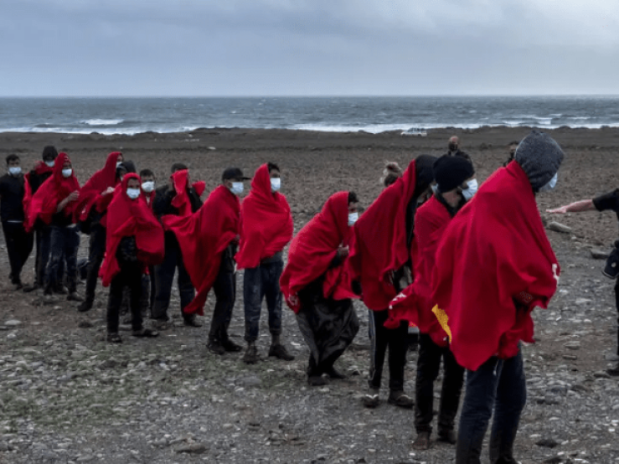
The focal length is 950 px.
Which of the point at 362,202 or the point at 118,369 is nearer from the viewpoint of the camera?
the point at 118,369

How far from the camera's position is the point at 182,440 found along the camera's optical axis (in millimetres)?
6720

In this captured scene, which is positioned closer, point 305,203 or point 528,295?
point 528,295

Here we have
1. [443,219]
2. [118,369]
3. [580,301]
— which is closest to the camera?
[443,219]

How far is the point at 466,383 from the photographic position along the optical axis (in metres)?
5.24

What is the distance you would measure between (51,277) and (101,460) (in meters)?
5.66

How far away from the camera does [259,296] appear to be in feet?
29.1

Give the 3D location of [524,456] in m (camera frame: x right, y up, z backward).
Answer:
(1.38, -1.44, -6.11)

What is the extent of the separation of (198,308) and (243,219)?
1.34 m

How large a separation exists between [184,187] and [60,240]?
2153 millimetres

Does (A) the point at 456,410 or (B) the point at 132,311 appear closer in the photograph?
(A) the point at 456,410

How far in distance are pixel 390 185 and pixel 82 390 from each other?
3.14 meters

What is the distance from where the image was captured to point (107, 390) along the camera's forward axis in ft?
26.3

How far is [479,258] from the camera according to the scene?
491 centimetres

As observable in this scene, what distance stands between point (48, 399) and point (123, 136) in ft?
133

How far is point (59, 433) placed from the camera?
6.89 metres

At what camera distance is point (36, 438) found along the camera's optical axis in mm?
6775

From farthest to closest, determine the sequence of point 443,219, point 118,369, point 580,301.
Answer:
point 580,301, point 118,369, point 443,219

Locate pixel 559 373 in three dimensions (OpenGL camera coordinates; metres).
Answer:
(2.12, -1.21, -8.12)

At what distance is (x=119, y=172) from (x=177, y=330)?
2156 millimetres

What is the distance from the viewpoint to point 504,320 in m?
4.96

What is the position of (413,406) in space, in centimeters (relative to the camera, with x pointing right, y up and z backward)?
(79, -133, -727)

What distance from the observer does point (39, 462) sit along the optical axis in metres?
6.32
